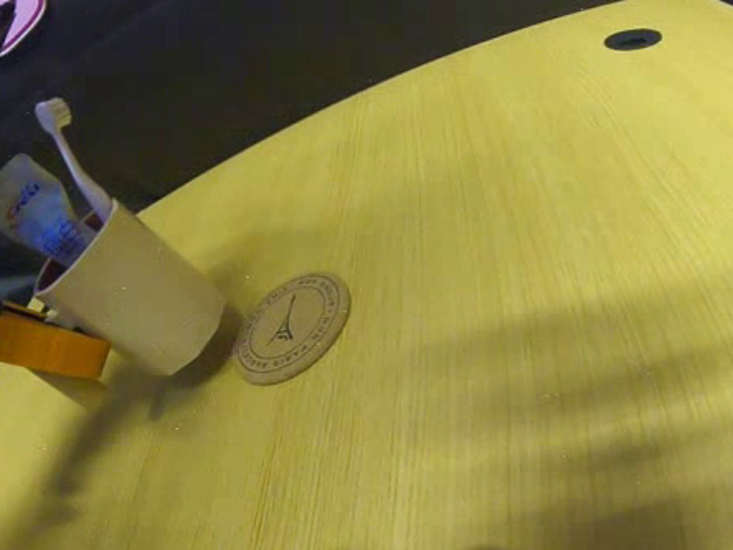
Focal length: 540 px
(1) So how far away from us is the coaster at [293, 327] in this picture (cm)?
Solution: 32.6cm
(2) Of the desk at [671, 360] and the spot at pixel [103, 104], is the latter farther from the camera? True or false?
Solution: True
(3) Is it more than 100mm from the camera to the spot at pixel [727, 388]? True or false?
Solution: True
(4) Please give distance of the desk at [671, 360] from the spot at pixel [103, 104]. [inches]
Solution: 24.5in
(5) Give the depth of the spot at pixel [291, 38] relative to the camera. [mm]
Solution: 519mm
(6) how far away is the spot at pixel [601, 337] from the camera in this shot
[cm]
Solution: 20.8cm
